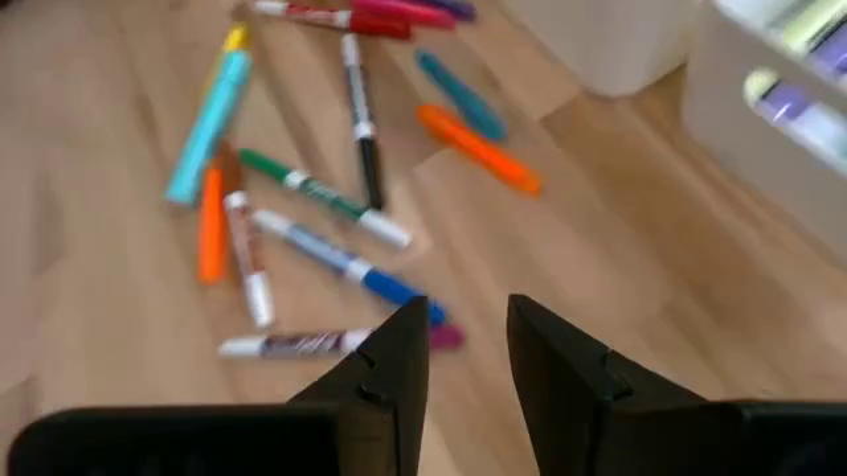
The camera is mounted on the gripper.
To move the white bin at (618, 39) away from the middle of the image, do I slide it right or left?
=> right
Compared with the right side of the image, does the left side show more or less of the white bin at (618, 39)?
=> less
